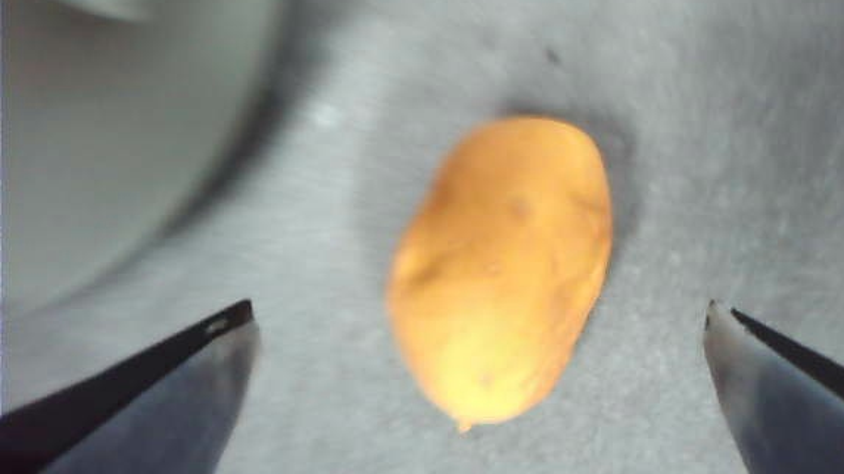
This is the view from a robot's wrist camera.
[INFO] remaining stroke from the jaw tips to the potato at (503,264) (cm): 4.7
